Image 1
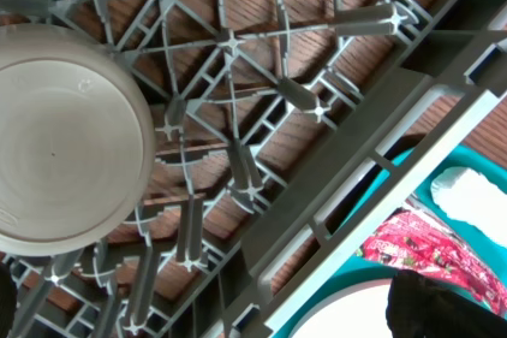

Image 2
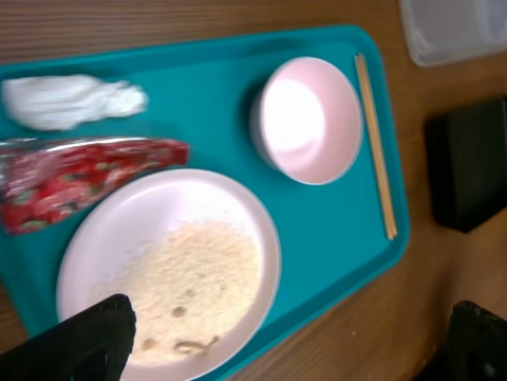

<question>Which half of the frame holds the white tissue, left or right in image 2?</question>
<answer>Left.</answer>
